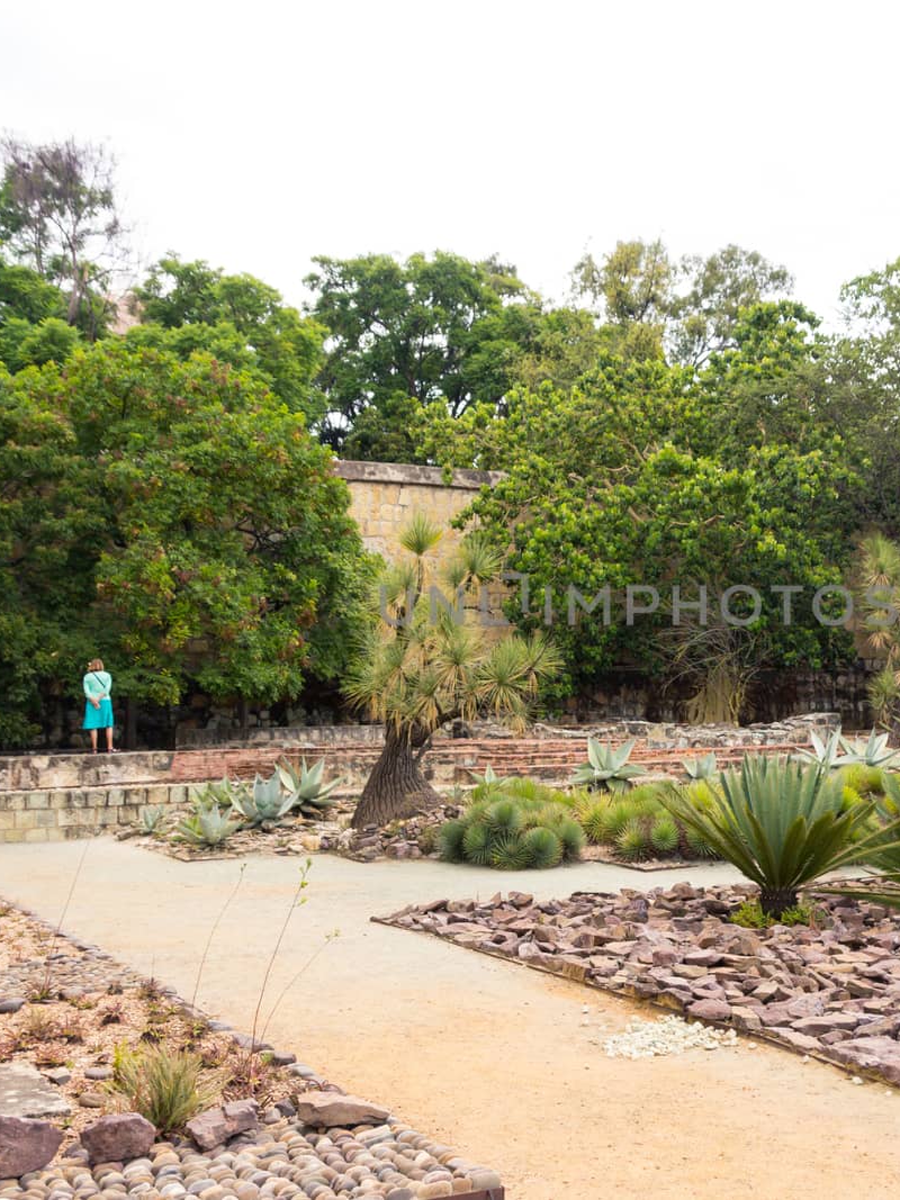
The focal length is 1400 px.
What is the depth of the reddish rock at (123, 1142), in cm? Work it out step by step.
Opposite edges: (79, 1141), (157, 1134)
Real span ≈ 20.0 cm
Apparent span = sqrt((157 - 79)^2 + (1141 - 1134)^2) = 78 px
Depth = focal length * real span / apparent span = 1400 * 20.0 / 78 = 359.0 cm
